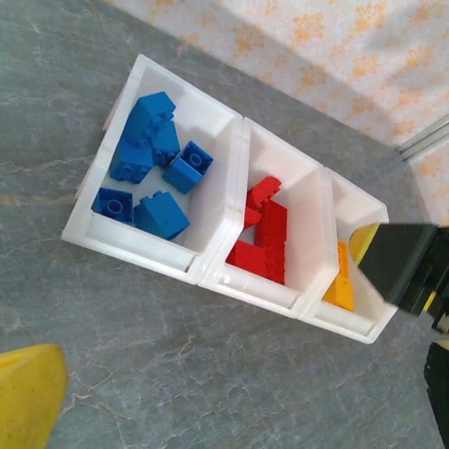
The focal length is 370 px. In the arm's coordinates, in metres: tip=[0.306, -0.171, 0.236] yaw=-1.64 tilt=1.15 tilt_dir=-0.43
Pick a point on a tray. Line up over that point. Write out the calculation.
Tray: at (131, 248)
Where the gripper would land: (42, 420)
Gap right in the picture ≈ 0.026 m
Gap up in the picture ≈ 0.124 m
Picture right, in the arm's axes = (cos(yaw), sin(yaw)) = (cos(-1.64), sin(-1.64)) = (-0.069, -0.998)
Picture up, in the arm's axes = (-sin(yaw), cos(yaw)) = (0.998, -0.069)
Move = gap right × picture right + gap up × picture up = 0.026 × (-0.069, -0.998) + 0.124 × (0.998, -0.069) = (0.122, -0.035) m
New position = tip + move = (0.306, -0.171) + (0.122, -0.035) = (0.428, -0.206) m
Distance to move = √(0.122² + (-0.035)²) = 0.127 m
Lined up to begin with (within 0.02 m)? 0.127 ≥ 0.02, so no
